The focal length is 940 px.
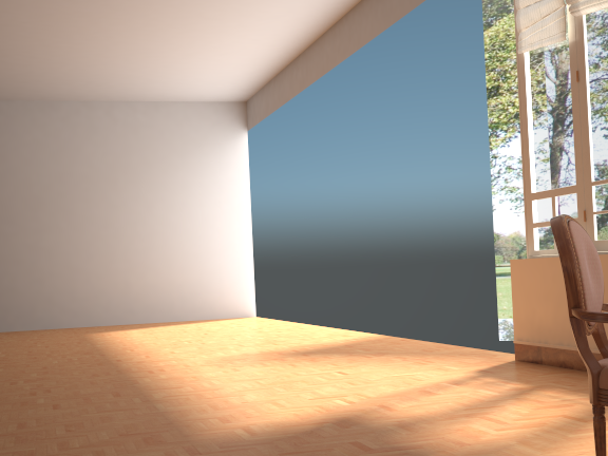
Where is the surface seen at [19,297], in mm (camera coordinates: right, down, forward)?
(-4922, 1199, 16179)

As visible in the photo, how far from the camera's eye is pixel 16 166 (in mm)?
16297

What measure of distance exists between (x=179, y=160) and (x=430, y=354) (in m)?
9.71

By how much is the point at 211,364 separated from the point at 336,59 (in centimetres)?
542

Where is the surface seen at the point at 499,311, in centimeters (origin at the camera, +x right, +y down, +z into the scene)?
(285, 122, 1357)

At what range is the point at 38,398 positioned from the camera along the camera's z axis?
21.0 feet

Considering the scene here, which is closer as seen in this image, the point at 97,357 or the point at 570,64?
the point at 570,64

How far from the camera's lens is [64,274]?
16406 mm

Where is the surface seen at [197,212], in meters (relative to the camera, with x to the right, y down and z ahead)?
(-1.94, -0.28, 17.11)

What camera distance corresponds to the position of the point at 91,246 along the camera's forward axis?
1656 centimetres

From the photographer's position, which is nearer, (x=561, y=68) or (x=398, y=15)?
(x=561, y=68)

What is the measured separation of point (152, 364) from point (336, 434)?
4.40 meters

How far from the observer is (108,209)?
54.7 feet

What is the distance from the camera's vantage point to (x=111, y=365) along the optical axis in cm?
862

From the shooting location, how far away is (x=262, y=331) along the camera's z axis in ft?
41.5

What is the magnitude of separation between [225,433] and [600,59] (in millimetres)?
3748

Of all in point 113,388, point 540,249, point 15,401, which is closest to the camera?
point 15,401

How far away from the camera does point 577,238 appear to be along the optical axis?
10.1ft

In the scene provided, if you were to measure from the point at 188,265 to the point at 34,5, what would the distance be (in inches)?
276

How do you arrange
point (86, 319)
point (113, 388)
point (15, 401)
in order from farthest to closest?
point (86, 319) > point (113, 388) > point (15, 401)

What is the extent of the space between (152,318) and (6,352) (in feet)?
18.7

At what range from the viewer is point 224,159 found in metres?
17.3

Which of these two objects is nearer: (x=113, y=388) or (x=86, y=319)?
(x=113, y=388)
